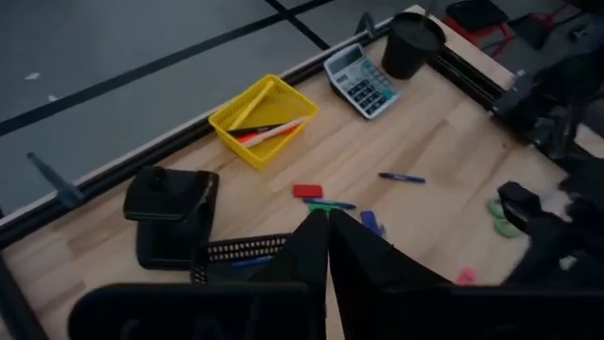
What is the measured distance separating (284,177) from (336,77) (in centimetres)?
24.2

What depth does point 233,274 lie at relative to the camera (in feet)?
1.376

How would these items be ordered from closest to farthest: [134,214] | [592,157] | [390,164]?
[134,214] → [390,164] → [592,157]

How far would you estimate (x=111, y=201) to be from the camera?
1.445ft

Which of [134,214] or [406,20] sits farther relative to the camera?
[406,20]

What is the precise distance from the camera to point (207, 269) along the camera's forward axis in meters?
0.414

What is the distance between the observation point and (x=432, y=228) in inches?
20.58

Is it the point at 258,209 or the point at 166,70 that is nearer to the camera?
the point at 258,209

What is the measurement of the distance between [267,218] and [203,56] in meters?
1.578

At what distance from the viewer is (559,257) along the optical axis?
0.271 metres

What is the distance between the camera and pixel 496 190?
59.2 centimetres

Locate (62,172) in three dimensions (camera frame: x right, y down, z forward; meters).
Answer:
(-0.992, 0.010, 1.273)

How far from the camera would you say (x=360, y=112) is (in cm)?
62.1

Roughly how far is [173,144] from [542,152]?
75.0 centimetres

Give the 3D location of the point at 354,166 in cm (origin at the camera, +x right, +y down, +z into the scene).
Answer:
(9.3, -0.6, 55.5)

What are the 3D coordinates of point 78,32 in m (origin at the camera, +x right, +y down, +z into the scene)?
(-1.212, -0.745, 1.666)

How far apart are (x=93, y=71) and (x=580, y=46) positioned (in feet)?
6.139

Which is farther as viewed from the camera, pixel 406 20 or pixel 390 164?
pixel 406 20

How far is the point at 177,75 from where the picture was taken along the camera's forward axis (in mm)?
1662

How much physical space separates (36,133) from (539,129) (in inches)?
70.72

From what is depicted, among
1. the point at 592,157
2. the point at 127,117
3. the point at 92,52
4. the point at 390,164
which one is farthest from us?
the point at 92,52

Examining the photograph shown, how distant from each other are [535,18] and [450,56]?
105.68 inches

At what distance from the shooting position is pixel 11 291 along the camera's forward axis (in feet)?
1.169
